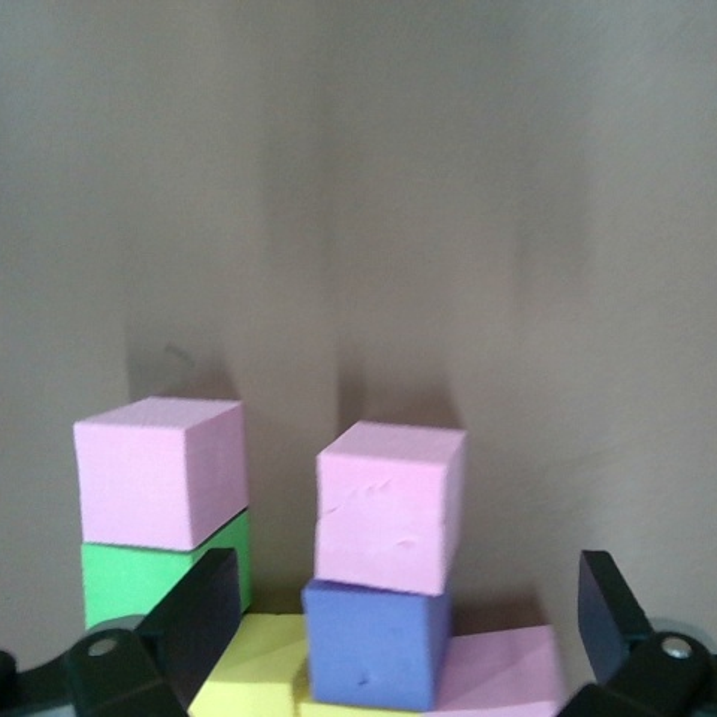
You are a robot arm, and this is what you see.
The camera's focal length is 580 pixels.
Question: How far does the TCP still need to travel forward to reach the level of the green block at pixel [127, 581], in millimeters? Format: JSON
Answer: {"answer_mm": 111}

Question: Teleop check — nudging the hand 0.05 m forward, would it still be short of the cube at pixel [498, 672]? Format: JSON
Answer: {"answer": true}

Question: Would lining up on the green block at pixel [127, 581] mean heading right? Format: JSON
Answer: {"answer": false}

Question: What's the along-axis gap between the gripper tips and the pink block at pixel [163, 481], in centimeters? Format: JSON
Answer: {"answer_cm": 10.9}

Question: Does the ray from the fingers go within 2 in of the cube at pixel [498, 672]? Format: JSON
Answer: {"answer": false}

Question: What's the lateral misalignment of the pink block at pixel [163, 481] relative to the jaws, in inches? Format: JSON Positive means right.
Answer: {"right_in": -4.9}

